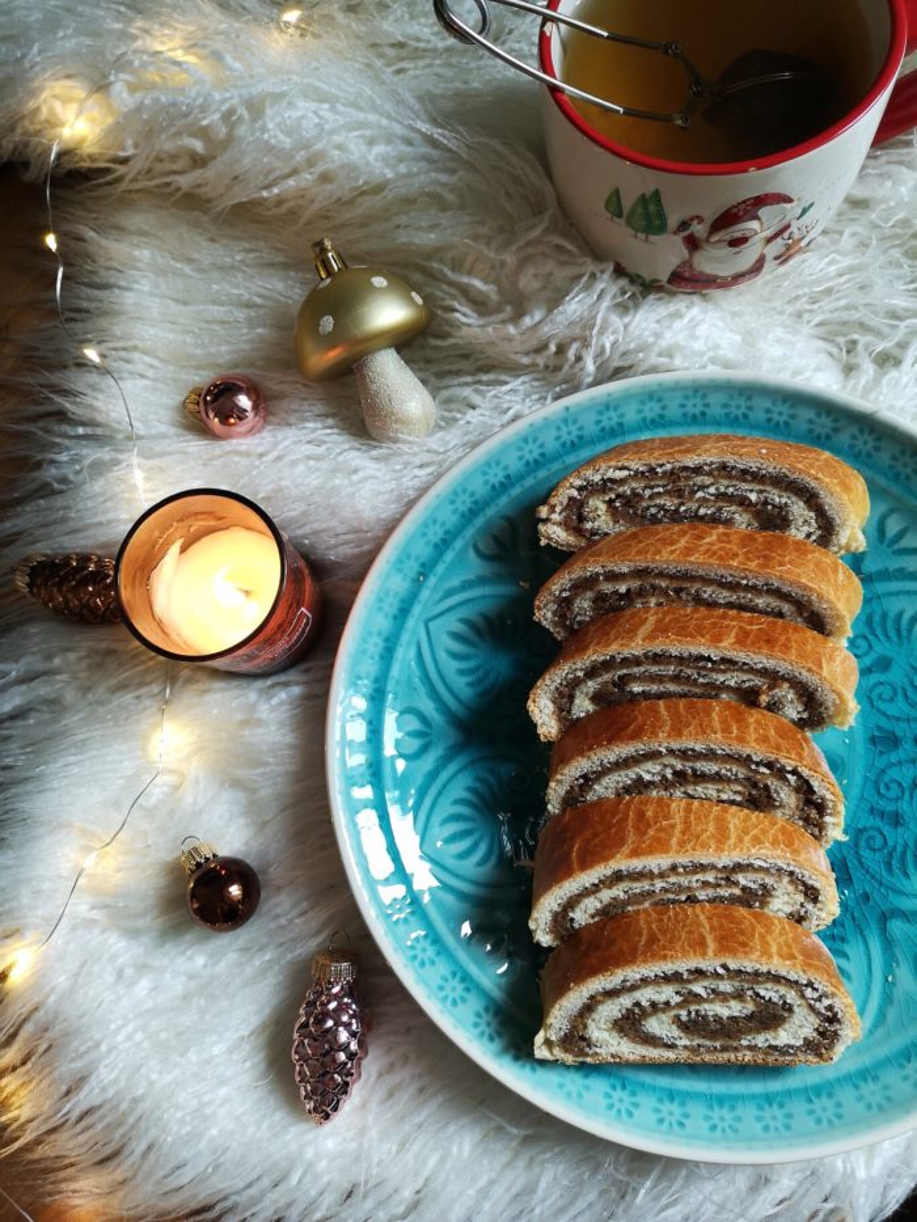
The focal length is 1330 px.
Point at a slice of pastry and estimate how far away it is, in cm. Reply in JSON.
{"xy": [694, 990], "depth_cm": 36.4}
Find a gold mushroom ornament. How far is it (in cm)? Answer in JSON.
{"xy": [366, 341], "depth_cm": 40.9}
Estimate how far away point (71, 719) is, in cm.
42.8
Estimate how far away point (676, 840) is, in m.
0.352
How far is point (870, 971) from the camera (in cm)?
37.6
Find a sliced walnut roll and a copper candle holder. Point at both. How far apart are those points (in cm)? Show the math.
Sliced walnut roll: pixel (710, 491), depth ≈ 38.5 cm
Copper candle holder: pixel (215, 586), depth ≈ 40.8 cm
Offset across the image ≈ 15.0 cm
Depth offset = 40.8 − 38.5 = 2.3 cm
Distance = √(offset across the image² + depth offset²) = √(15.0² + 2.3²) = 15.2 cm
